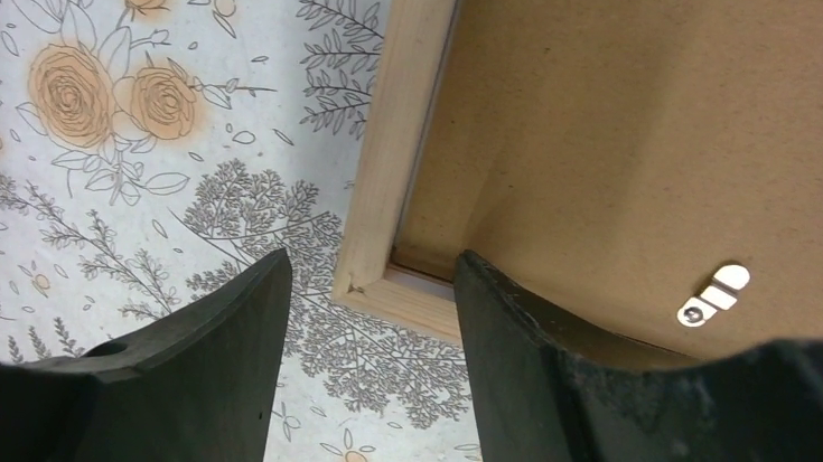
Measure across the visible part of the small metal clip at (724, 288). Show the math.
Actual size ≈ 2.3 cm
Edge pixels: (687, 325), (745, 268)
Size in the image = √((745 − 687)² + (325 − 268)²) = 81 px
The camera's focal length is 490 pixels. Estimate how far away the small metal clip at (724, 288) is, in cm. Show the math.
Distance from the camera = focal length × actual size / size in the image = 490 × 2.3 / 81 = 13.9 cm
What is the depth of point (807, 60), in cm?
11.8
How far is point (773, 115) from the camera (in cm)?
12.4
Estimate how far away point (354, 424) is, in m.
0.201
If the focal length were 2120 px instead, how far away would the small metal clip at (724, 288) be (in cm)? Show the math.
Distance from the camera = focal length × actual size / size in the image = 2120 × 2.3 / 81 = 60.2 cm
